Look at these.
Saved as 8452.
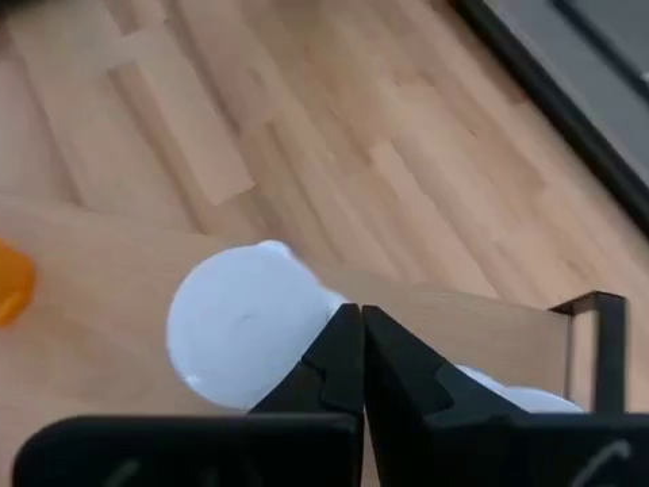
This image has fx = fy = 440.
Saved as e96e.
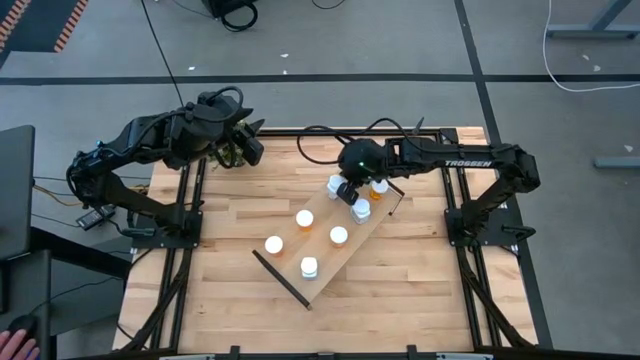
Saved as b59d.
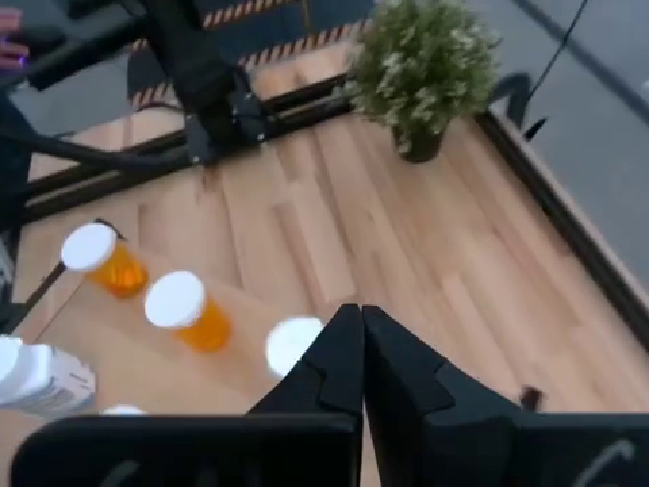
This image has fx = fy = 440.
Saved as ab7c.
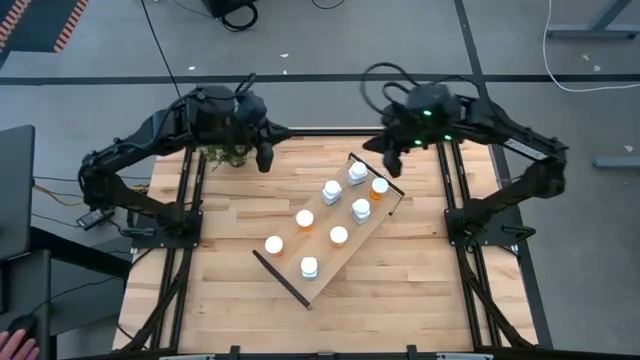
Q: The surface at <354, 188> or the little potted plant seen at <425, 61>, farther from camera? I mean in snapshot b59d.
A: The surface at <354, 188>.
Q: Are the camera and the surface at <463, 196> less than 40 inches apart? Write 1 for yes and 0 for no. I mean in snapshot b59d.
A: 1
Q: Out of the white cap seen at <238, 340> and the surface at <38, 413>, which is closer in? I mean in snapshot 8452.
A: The white cap seen at <238, 340>.
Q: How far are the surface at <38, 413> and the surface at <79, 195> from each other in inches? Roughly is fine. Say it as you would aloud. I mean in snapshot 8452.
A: Nine inches.
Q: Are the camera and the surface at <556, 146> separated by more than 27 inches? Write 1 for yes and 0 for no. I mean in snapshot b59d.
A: 1
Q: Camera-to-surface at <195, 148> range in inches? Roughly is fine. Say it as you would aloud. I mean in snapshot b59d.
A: Twenty-seven inches.
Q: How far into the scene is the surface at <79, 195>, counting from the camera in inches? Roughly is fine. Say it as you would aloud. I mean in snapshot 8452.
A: Fourteen inches.
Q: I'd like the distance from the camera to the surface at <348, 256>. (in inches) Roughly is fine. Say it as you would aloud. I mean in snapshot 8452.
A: Fourteen inches.
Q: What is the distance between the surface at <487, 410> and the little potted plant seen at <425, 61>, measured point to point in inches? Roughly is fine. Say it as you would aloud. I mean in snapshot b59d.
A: Nineteen inches.
